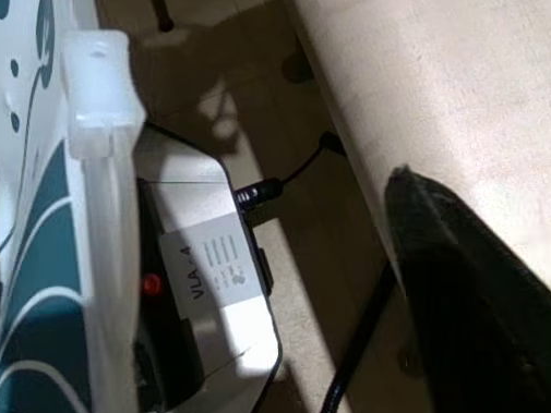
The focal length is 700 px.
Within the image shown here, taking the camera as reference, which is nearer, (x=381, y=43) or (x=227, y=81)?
(x=381, y=43)

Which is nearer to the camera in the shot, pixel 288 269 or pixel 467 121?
pixel 467 121

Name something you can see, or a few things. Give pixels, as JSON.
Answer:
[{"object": "zip slider", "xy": [102, 93]}]

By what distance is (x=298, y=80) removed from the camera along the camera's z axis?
1.097 metres

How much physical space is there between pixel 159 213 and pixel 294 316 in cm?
28.1

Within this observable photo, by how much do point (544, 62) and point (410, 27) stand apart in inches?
2.16

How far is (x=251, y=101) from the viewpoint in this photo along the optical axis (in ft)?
3.604

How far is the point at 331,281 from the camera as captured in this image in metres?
1.011

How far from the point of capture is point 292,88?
1.095 metres

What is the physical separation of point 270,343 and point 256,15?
55.9 cm

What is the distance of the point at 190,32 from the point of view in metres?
1.127

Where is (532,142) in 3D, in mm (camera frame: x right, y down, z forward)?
(101, -26, 313)

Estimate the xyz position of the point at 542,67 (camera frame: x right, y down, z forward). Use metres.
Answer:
(0.107, -0.058, 0.318)

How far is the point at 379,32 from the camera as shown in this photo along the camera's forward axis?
328 millimetres

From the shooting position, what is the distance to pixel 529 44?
1.049ft

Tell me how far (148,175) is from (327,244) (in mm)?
303

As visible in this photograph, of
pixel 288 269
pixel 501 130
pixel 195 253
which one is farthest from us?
pixel 288 269

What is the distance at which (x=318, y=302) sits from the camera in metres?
1.007
